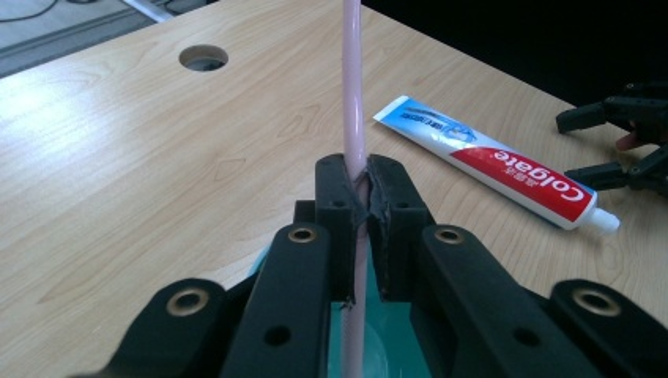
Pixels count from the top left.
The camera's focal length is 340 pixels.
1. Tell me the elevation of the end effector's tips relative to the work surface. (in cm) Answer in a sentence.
I'd estimate 12.8 cm.
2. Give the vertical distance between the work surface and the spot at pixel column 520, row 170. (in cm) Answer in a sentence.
Its height is 3.1 cm.
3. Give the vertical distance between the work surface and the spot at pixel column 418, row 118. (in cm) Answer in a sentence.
Its height is 1.8 cm.
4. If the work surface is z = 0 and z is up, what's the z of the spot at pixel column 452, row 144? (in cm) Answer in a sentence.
It's 2.2 cm up.
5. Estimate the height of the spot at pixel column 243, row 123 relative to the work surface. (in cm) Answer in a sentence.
Its height is 0.0 cm.
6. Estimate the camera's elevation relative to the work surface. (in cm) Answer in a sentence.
The camera is at 21.5 cm.
